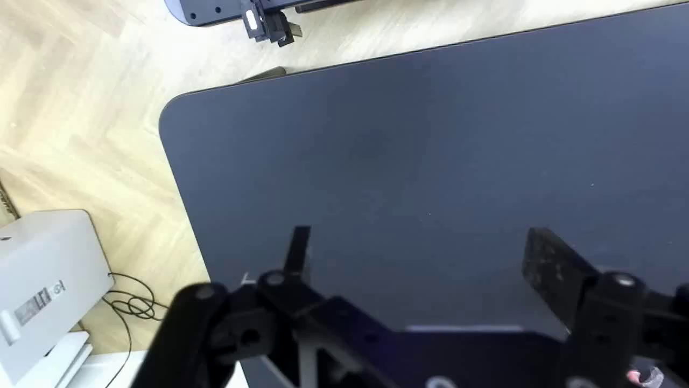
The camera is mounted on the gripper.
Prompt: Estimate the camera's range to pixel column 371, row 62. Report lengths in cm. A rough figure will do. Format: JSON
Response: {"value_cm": 50}

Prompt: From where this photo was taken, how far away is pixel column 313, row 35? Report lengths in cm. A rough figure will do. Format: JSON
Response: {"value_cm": 98}

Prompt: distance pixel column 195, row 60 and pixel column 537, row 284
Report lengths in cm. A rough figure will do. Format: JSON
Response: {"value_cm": 109}

